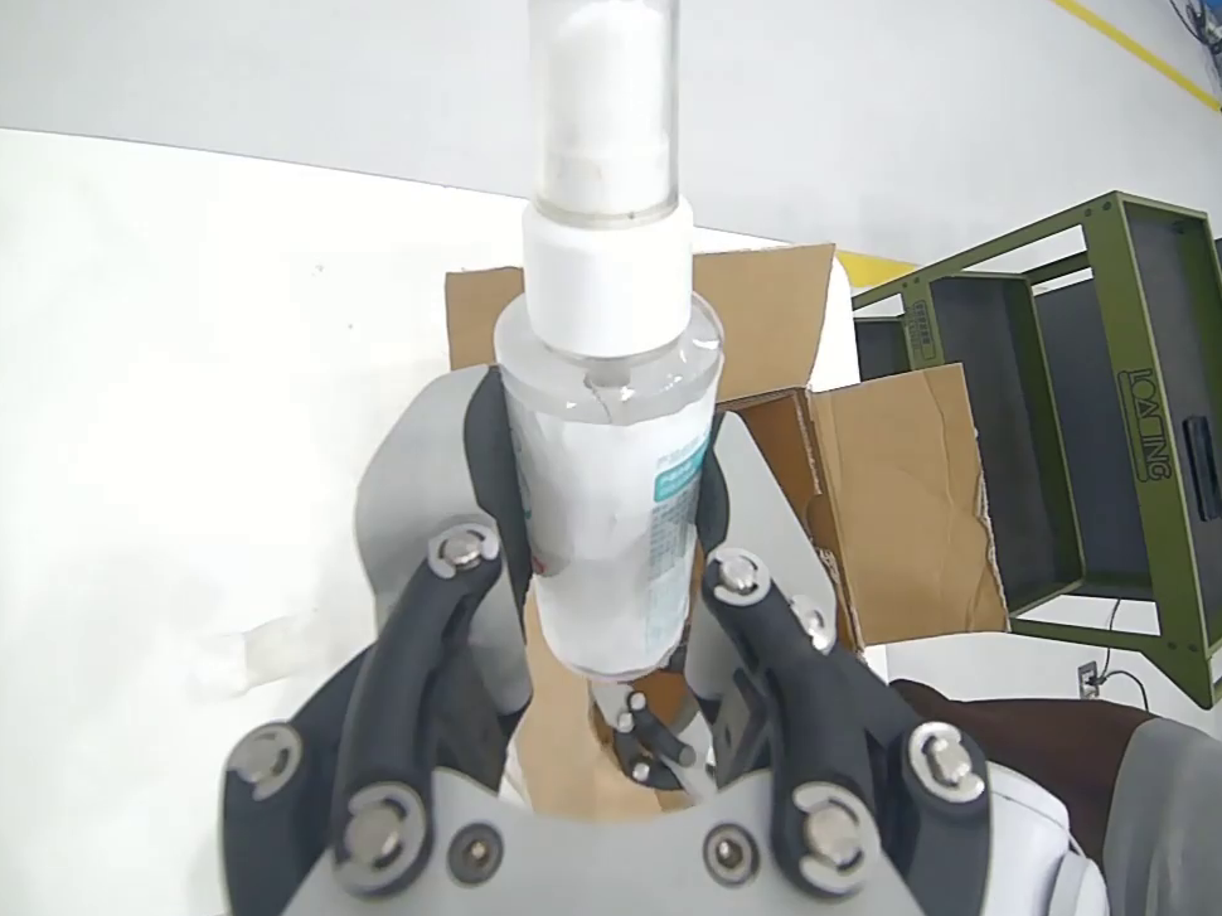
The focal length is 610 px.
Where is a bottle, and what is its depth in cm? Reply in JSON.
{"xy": [607, 347], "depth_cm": 9.3}
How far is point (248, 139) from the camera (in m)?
1.058
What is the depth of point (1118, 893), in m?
0.592
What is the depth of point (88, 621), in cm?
41.2
